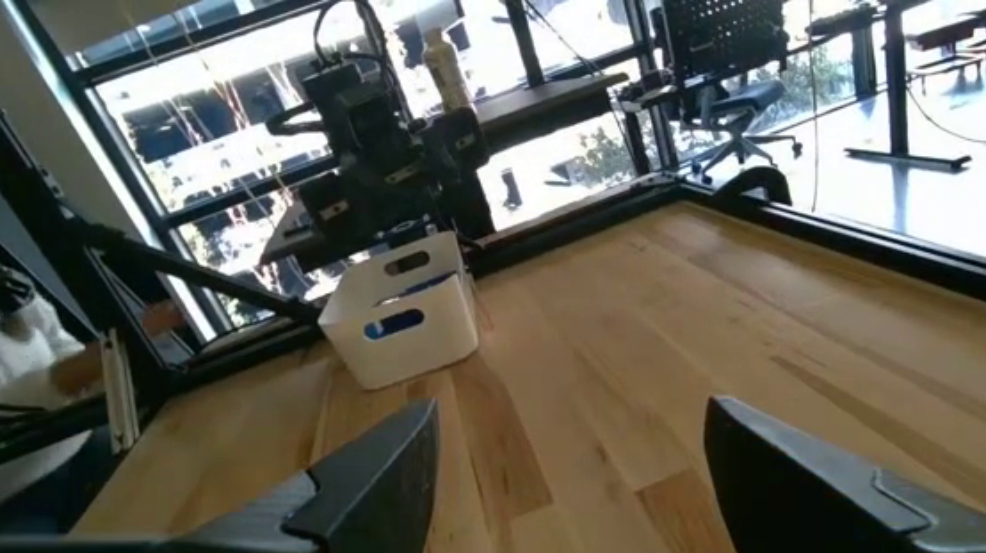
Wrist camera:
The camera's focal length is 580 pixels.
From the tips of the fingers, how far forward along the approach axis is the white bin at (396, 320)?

41 cm

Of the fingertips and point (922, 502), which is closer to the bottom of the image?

point (922, 502)

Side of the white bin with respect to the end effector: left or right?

left

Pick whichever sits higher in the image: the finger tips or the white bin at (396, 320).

the white bin at (396, 320)

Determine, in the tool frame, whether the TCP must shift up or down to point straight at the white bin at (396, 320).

down

